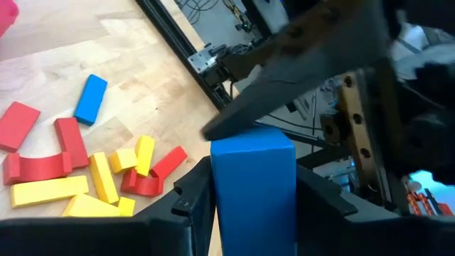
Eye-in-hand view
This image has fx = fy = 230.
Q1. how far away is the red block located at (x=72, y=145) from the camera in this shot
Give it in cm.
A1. 32.6

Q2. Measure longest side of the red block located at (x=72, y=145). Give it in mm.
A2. 75

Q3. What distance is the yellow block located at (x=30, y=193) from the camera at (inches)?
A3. 10.7

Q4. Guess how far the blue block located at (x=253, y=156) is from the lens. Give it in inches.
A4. 3.1

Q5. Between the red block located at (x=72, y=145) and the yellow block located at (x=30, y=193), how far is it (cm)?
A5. 7.7

